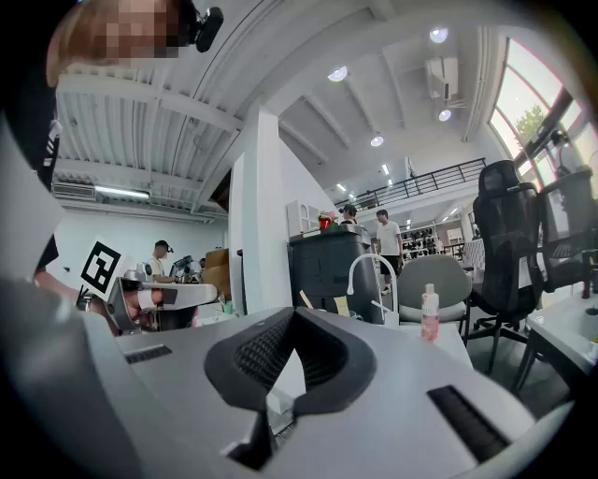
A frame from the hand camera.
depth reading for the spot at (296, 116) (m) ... 4.1
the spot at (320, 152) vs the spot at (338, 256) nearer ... spot at (338, 256)
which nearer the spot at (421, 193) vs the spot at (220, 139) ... spot at (220, 139)
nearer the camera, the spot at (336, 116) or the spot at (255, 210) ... spot at (255, 210)
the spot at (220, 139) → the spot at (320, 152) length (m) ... 5.3
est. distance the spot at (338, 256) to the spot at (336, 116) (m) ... 5.7
